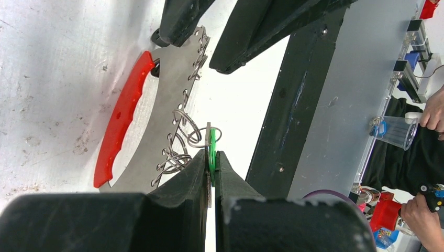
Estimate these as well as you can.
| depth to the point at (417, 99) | 0.87 meters |
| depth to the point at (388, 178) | 0.90 meters |
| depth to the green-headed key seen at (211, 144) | 0.13 meters |
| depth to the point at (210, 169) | 0.12 meters |
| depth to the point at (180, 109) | 0.16 meters |
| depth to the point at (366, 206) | 0.79 meters |
